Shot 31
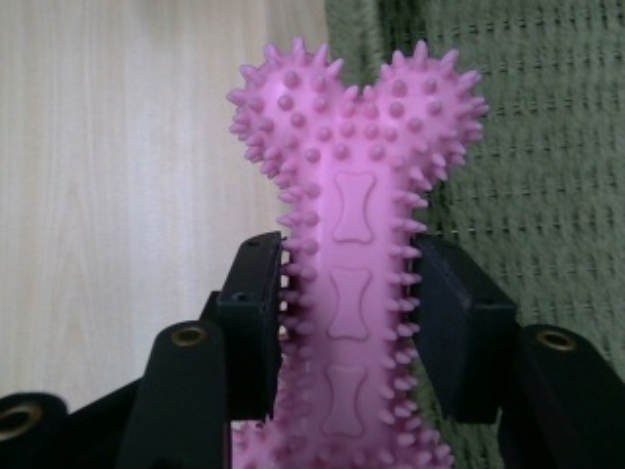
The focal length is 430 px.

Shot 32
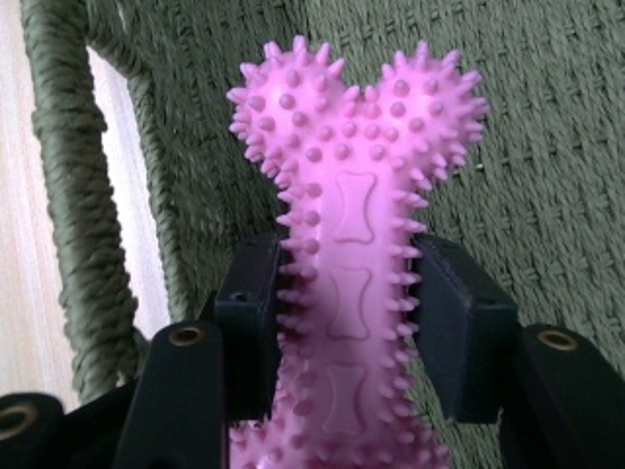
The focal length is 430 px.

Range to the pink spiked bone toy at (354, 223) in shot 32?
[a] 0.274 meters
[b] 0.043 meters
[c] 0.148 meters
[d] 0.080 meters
d
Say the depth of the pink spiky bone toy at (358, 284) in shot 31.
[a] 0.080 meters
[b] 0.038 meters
a
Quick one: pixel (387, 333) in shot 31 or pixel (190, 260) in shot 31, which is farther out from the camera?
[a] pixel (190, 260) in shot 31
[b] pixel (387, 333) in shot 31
a
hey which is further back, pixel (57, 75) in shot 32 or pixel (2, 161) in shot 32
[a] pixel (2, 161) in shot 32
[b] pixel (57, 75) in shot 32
a
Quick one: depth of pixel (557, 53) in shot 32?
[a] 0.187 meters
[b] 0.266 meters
a
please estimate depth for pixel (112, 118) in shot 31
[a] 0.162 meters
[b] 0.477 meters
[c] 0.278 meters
c
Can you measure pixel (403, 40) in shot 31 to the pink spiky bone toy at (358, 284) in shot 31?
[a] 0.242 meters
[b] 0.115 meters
a
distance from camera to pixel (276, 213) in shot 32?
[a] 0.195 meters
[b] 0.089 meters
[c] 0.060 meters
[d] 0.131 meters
a
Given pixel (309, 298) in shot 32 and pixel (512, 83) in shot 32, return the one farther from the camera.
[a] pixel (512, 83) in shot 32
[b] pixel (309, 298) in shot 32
a
